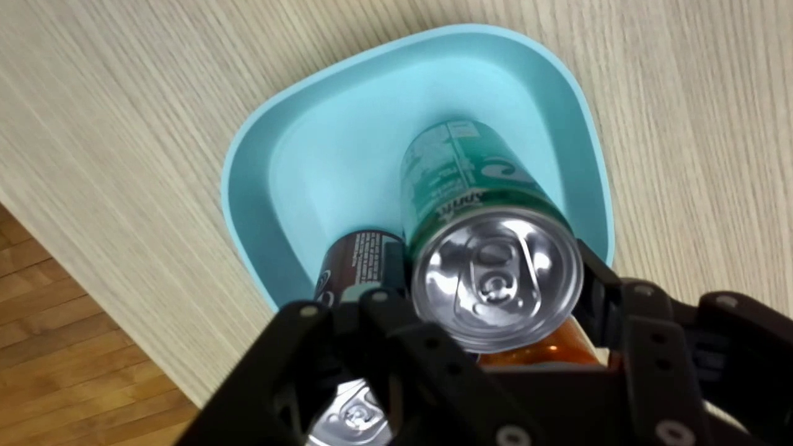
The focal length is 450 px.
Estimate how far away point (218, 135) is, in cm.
23.4
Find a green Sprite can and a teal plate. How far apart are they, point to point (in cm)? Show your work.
Green Sprite can: pixel (494, 256), depth ≈ 14.2 cm
Teal plate: pixel (310, 188), depth ≈ 24.4 cm
Gap in the image plane ≈ 8.3 cm
Depth gap = 24.4 - 14.2 = 10.2 cm
Total distance = sqrt(gap in the image plane^2 + depth gap^2) = sqrt(8.3^2 + 10.2^2) = 13.2 cm
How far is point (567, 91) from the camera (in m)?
0.202
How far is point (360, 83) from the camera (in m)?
0.222
